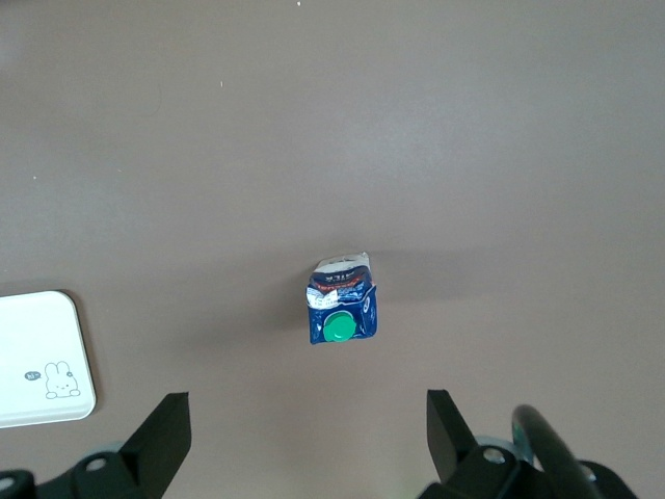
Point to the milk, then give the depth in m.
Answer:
(342, 307), 0.418 m

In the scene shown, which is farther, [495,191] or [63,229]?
[63,229]

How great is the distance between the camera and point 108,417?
0.67 m

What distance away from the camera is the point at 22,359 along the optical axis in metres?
0.66

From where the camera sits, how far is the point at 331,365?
0.64 m

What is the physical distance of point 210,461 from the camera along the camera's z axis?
2.219 feet

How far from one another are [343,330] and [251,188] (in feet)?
0.94

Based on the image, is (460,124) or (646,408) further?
(646,408)

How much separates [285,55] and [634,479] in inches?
33.74

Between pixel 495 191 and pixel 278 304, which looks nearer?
pixel 495 191

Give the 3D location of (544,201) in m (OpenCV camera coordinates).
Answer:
(0.308, -0.073, 0.586)

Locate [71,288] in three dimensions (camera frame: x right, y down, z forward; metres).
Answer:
(-0.424, 0.060, 0.640)

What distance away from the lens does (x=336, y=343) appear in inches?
24.96

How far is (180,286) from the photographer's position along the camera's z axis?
2.072 ft

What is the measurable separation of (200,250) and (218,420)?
0.940ft

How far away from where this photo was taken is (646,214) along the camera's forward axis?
58.2cm

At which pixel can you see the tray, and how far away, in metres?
(43,334), 0.647 metres

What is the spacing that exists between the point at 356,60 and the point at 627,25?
370 mm

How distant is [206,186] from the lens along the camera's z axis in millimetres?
606
